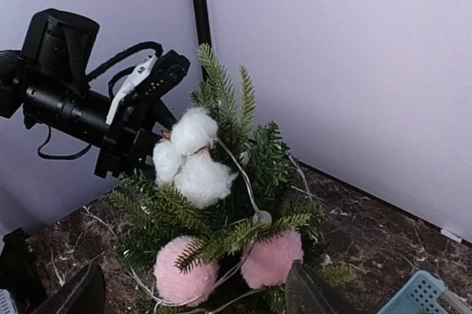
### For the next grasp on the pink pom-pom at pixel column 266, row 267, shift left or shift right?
right

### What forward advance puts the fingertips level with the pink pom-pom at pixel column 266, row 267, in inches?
~3.3 in

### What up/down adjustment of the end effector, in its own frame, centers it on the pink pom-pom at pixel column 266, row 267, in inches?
3.9 in down

